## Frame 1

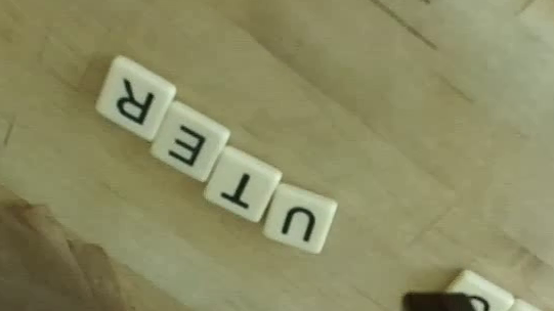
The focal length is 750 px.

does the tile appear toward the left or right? Left
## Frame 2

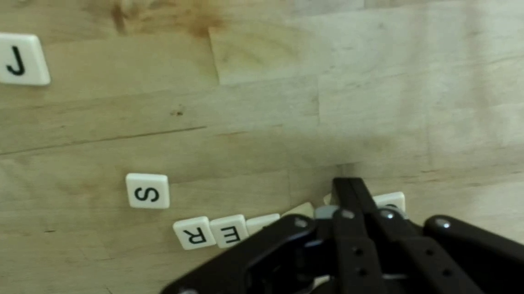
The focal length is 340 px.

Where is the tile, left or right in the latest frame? Left
